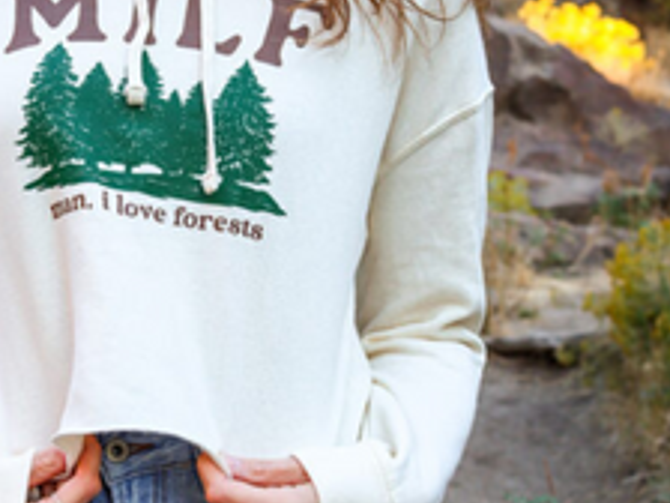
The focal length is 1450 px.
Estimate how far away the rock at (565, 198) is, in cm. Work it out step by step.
Edge pixels: (527, 192), (604, 193)
True size: about 37.9 cm
Apparent size = sqrt((604 - 527)^2 + (193 - 192)^2) = 77 px
Distance = focal length * true size / apparent size = 1450 * 37.9 / 77 = 713.7 cm
